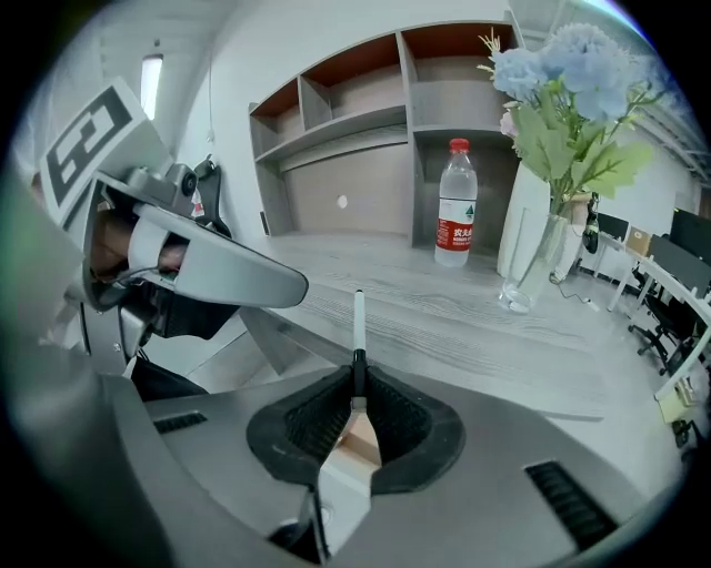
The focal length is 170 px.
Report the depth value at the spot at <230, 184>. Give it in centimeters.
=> 101.8 cm
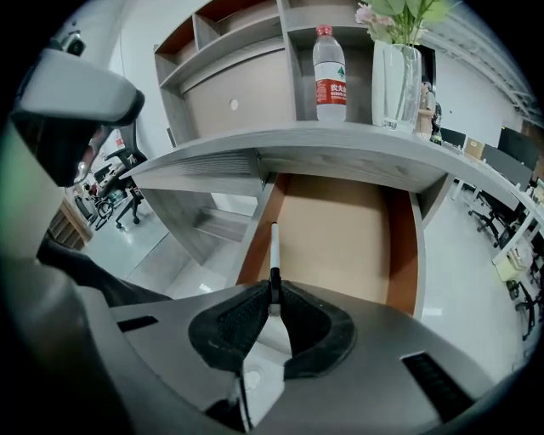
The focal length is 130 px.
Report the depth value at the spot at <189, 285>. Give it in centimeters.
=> 72.6 cm
